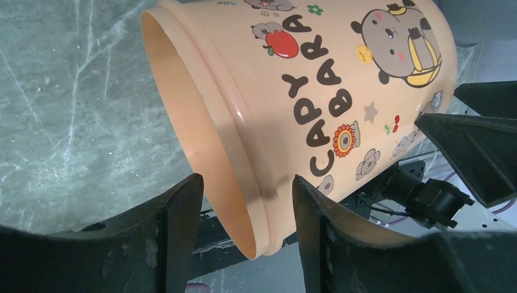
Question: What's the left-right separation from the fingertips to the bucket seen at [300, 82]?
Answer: The sideways correction needed to align the end effector with the bucket is 32 mm to the right.

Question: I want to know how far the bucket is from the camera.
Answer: In this image, the depth of the bucket is roughly 163 mm.

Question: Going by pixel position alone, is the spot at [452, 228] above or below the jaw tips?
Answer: In the image, the spot at [452, 228] is below the jaw tips.

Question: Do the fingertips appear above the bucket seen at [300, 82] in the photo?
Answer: No.

